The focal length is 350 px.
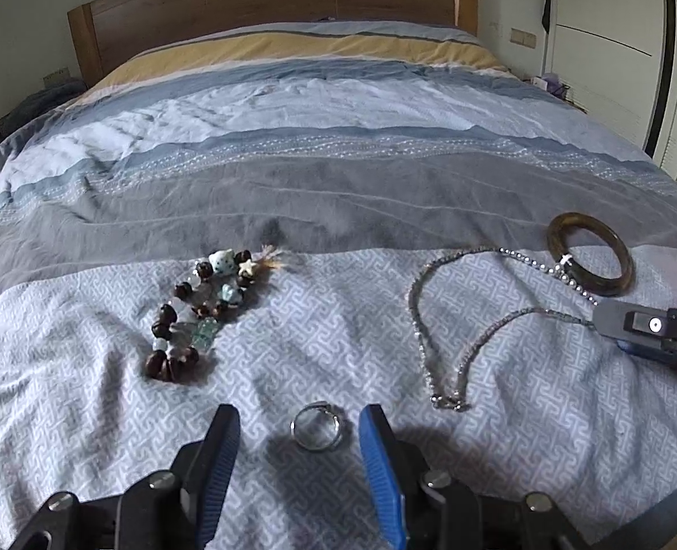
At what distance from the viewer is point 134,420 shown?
0.12 meters

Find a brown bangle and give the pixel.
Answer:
[590,260]

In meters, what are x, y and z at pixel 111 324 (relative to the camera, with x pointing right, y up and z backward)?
(-0.120, -0.023, -0.158)

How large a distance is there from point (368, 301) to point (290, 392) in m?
0.06

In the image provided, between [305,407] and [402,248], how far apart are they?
0.11 m

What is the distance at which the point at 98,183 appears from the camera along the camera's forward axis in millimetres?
309

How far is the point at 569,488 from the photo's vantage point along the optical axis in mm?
103

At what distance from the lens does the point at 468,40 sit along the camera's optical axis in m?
1.09

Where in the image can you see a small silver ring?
[316, 427]

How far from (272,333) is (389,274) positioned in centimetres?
7.2

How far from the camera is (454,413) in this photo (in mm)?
133

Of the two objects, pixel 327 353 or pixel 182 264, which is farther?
pixel 182 264

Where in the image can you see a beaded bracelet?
(205, 314)

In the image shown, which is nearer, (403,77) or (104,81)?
(403,77)

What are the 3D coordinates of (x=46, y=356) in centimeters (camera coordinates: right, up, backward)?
(-15.7, -3.9, -13.8)

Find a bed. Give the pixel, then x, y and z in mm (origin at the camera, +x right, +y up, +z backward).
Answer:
(305, 177), at (-25, 80, -277)

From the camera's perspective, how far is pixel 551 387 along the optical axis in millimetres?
139

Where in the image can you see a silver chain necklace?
(455, 332)

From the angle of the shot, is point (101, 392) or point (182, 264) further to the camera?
point (182, 264)

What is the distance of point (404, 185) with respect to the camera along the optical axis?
0.27m

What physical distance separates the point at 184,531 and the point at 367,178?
0.874 feet

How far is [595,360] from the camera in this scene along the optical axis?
0.15 metres
